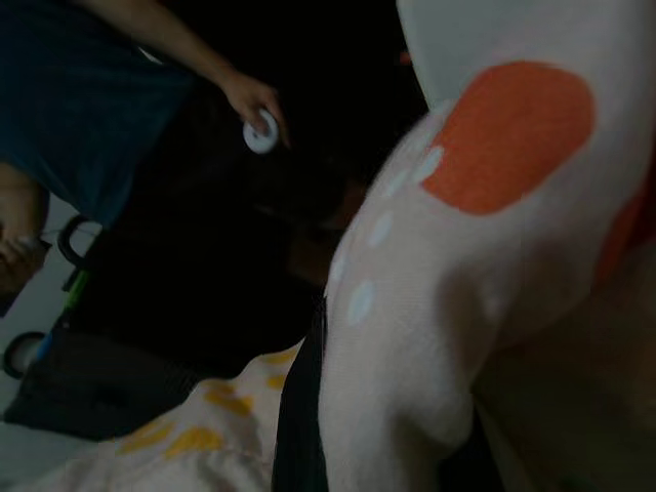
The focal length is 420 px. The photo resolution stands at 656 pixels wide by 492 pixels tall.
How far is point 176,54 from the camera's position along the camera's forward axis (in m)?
0.73

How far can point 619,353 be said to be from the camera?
7.9 cm

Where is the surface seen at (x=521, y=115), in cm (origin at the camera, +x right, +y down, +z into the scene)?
(2.7, -1.7, 5.7)

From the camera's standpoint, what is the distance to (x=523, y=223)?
57 millimetres

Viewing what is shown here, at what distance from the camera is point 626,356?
7.8 cm

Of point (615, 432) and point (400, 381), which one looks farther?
point (615, 432)

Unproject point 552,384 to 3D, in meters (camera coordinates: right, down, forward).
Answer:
(0.044, 0.029, 0.082)

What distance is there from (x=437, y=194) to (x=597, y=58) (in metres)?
0.03

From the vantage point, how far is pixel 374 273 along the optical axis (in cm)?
6.3

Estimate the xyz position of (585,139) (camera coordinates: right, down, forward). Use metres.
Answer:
(0.034, -0.013, 0.055)

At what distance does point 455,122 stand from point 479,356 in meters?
0.04

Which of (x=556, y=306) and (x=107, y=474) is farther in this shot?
(x=107, y=474)

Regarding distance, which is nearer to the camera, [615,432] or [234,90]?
[615,432]

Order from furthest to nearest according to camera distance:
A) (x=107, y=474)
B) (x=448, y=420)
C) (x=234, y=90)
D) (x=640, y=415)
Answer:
(x=234, y=90), (x=107, y=474), (x=640, y=415), (x=448, y=420)

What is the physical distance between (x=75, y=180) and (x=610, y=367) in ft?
2.70

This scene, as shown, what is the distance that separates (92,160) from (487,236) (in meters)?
0.81

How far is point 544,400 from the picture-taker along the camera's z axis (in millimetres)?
82

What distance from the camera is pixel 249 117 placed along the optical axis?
731mm

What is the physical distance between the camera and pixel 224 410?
0.368ft

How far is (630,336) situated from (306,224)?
808 millimetres

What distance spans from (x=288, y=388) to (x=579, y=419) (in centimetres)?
5.8

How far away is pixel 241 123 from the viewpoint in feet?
2.58

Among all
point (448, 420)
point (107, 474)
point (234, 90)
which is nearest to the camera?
point (448, 420)
